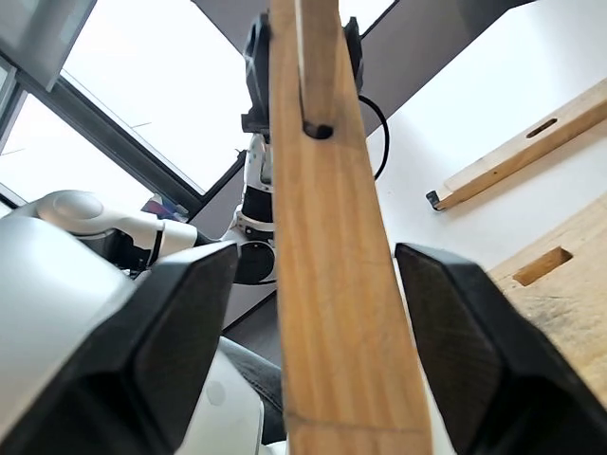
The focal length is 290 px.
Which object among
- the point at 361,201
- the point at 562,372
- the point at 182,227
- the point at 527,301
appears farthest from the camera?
the point at 182,227

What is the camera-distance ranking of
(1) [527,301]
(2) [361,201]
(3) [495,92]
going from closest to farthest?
(2) [361,201], (1) [527,301], (3) [495,92]

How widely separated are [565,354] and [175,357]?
0.646ft

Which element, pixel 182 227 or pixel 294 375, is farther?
pixel 182 227

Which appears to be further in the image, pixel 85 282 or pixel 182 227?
pixel 182 227

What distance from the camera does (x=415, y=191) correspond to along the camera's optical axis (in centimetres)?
43.9

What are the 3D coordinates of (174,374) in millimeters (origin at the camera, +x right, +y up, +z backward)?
(-29, -29, -63)

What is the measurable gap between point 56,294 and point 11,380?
0.193 ft

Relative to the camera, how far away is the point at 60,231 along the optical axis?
25.0 centimetres

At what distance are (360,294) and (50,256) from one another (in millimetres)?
250

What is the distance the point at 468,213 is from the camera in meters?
0.324

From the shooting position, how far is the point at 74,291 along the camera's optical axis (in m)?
0.206

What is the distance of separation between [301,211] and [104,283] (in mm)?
207

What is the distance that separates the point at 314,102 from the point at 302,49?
0.018 metres

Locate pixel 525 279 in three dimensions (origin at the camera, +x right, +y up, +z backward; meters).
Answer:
(0.155, -0.027, -0.204)

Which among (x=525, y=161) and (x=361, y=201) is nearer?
(x=361, y=201)

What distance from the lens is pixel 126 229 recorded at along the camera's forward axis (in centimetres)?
31.6

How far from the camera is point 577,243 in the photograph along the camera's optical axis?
0.623 ft

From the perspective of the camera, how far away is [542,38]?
1.596ft

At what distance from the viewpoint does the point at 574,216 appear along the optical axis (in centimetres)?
20.3

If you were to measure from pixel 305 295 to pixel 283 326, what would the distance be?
0.012 meters

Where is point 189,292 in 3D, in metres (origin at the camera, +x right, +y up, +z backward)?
(-0.028, -0.012, -0.069)

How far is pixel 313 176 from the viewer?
10.4cm
